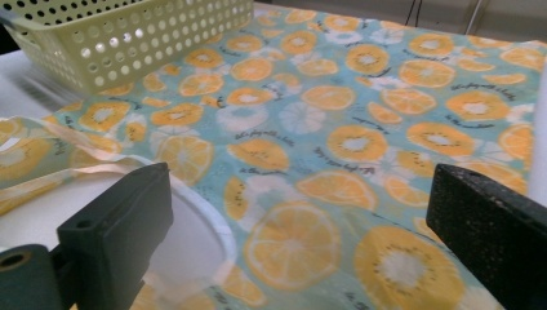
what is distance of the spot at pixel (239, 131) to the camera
24.3cm
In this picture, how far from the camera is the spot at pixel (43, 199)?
20.3cm
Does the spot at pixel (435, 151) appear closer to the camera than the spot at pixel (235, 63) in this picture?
yep
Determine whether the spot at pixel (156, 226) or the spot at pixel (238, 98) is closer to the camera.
the spot at pixel (156, 226)
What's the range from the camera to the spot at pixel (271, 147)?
22.9cm
